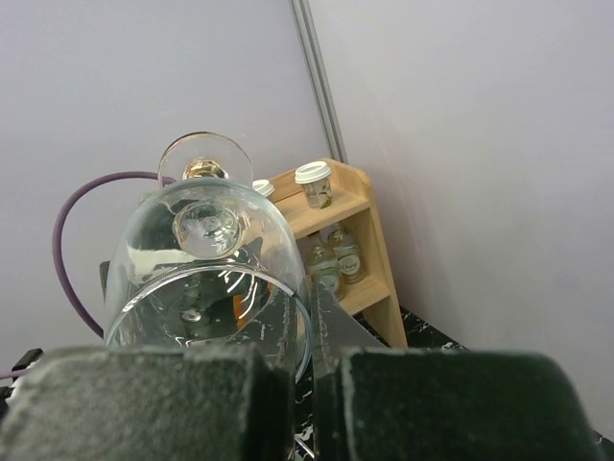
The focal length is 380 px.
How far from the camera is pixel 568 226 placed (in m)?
0.52

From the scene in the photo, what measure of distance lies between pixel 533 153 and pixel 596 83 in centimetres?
11.6

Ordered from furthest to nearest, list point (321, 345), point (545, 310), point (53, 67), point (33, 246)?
point (33, 246) > point (53, 67) > point (545, 310) > point (321, 345)

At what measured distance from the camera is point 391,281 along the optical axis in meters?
0.81

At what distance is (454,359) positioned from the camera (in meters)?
0.03

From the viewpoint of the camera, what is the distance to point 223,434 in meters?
0.03

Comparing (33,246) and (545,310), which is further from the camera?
(33,246)

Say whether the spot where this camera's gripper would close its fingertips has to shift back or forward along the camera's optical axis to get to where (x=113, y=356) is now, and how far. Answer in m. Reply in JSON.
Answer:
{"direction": "back", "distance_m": 0.115}

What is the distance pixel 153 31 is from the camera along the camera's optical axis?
28.72 inches

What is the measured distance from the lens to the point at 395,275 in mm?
1021

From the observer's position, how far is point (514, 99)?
0.51 meters

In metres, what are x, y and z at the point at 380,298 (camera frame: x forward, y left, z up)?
(0.808, -0.149, -0.137)

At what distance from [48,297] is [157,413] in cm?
92.9

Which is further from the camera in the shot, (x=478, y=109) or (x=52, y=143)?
(x=52, y=143)

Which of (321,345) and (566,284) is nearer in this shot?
(321,345)

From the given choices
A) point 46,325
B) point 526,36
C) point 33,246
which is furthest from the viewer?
point 46,325

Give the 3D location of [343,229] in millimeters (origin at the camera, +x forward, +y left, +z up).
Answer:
(842, -74, 12)

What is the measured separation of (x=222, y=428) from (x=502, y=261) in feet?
2.36

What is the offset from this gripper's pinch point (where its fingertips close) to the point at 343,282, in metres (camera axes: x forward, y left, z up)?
(0.701, -0.076, -0.089)

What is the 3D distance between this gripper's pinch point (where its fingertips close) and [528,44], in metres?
0.49

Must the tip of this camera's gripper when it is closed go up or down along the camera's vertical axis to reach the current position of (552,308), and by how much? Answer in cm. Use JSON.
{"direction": "down", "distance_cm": 10.2}

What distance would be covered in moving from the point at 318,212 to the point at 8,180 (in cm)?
58.8

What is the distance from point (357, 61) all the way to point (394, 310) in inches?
20.98

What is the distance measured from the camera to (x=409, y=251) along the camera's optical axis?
90.5 cm

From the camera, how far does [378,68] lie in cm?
71.0

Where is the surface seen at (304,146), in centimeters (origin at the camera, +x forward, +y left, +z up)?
(93.0, 1.5, 21.8)

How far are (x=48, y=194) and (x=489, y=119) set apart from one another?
2.645ft
